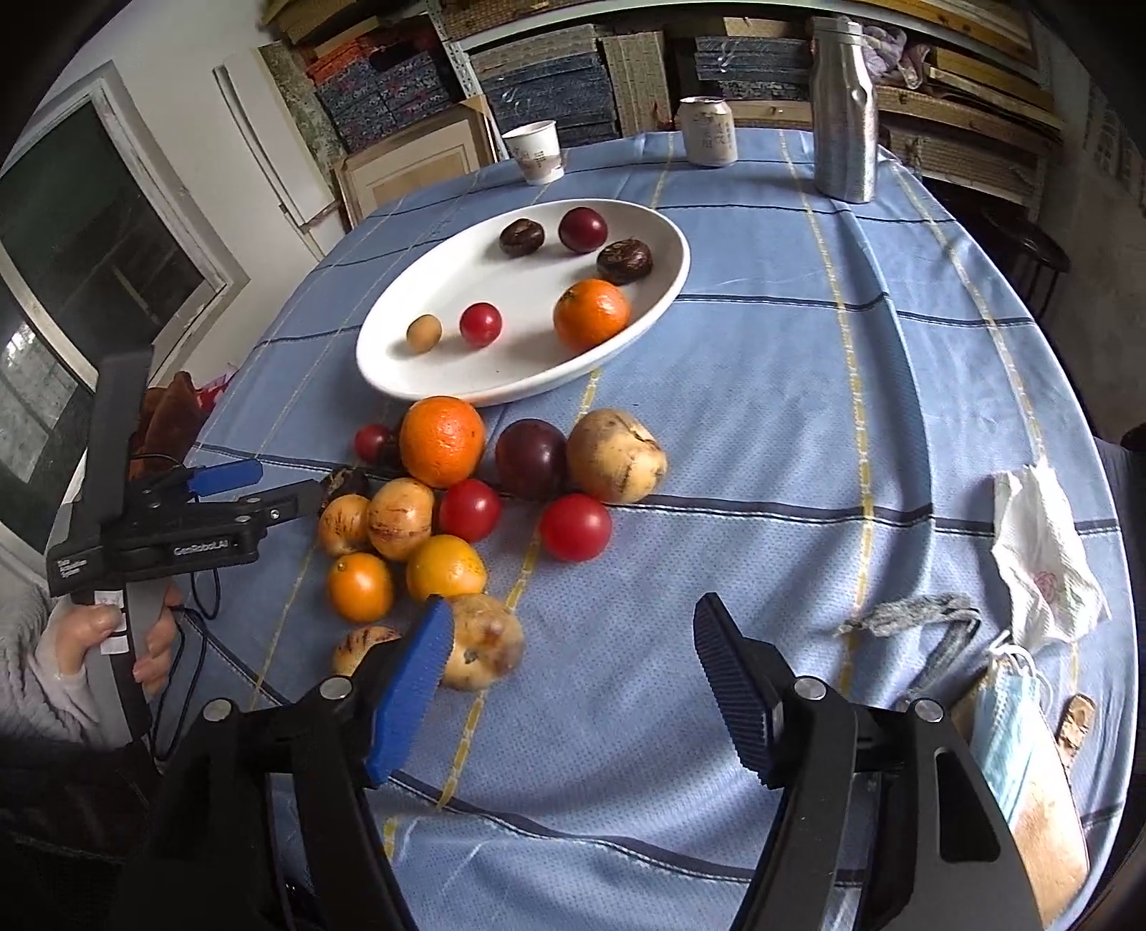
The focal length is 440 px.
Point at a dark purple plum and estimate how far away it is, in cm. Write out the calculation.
Location: (532, 458)
Endpoints: (526, 418), (534, 502)
Size in the image = √((534 - 526)² + (502 - 418)²) = 84 px
True size ≈ 4.1 cm
Distance from the camera = focal length · true size / size in the image = 440 · 4.1 / 84 = 21.5 cm
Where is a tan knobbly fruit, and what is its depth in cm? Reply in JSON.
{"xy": [615, 455], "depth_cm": 18.5}
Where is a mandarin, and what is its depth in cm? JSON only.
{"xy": [590, 313], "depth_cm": 23.2}
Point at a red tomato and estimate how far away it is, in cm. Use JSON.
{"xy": [480, 324], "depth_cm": 27.6}
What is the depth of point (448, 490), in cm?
21.3
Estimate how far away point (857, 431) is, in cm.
19.8
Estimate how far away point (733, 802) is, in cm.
12.9
